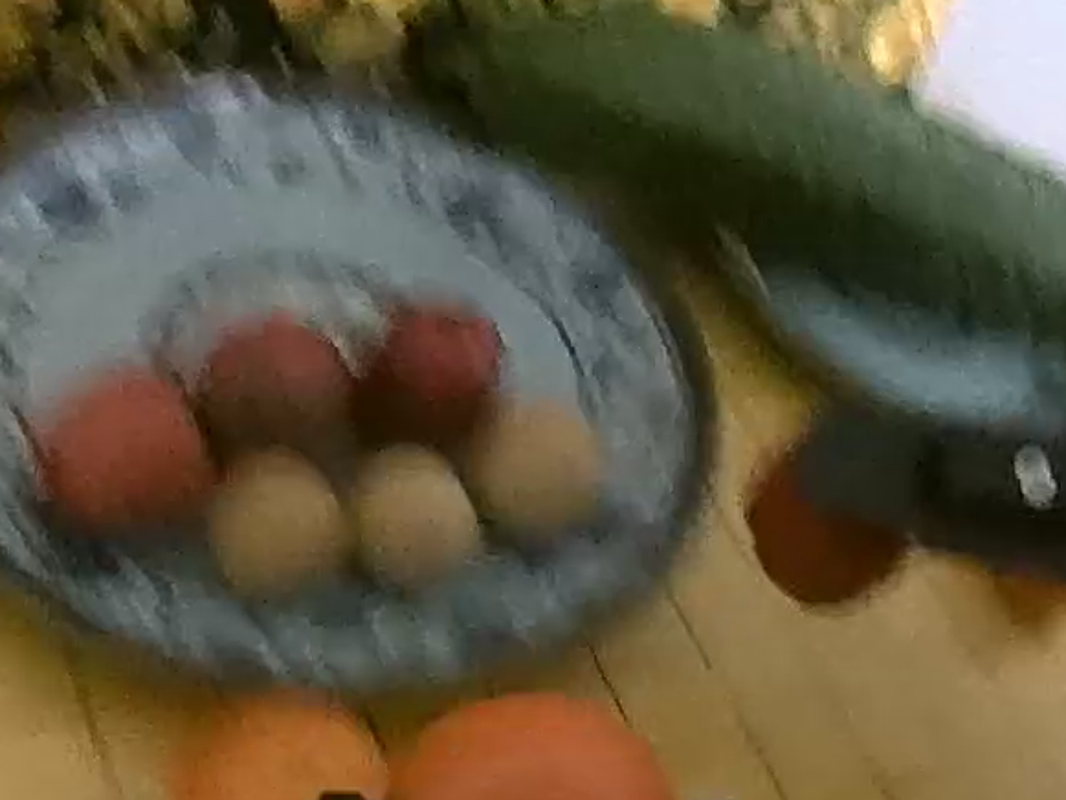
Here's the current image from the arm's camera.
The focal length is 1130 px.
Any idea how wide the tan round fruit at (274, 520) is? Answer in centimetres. 2.3
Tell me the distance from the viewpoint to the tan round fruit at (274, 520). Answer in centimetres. 18.6
